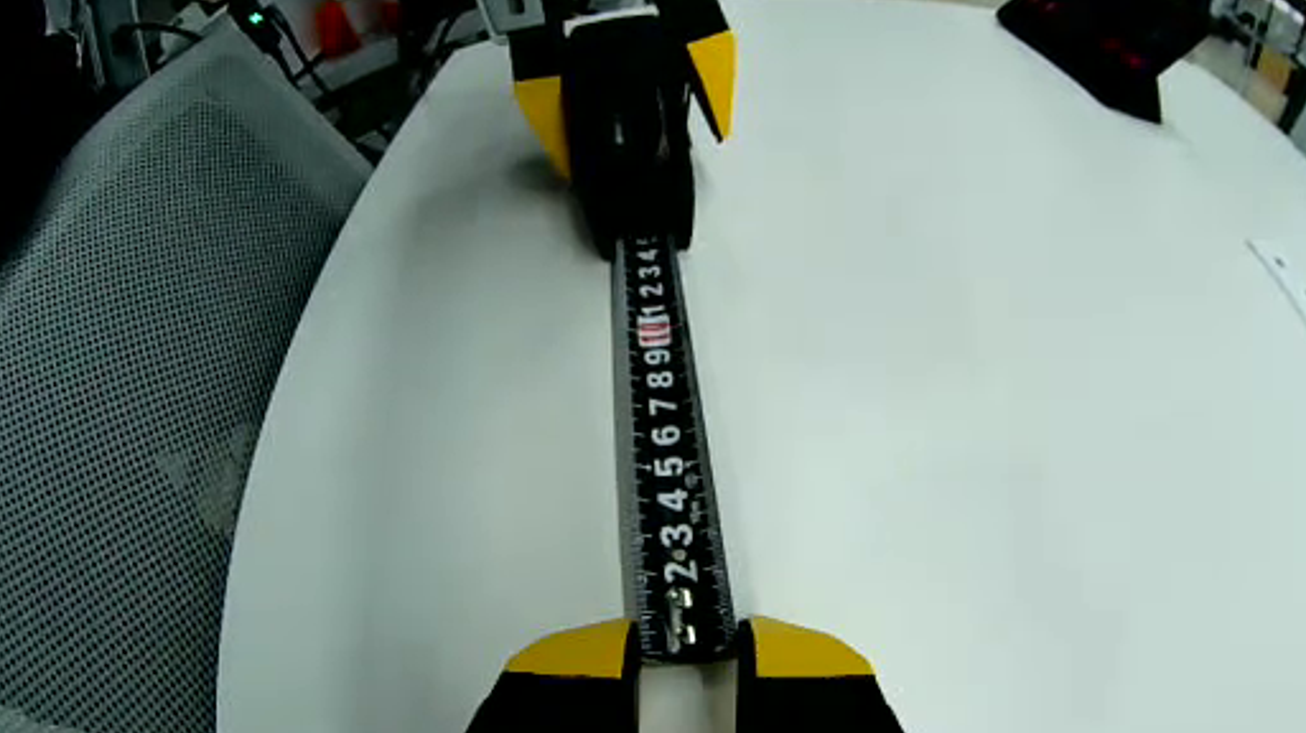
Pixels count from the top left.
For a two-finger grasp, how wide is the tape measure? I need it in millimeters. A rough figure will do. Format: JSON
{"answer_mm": 26}
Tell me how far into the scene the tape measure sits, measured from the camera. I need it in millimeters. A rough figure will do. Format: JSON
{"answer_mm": 122}
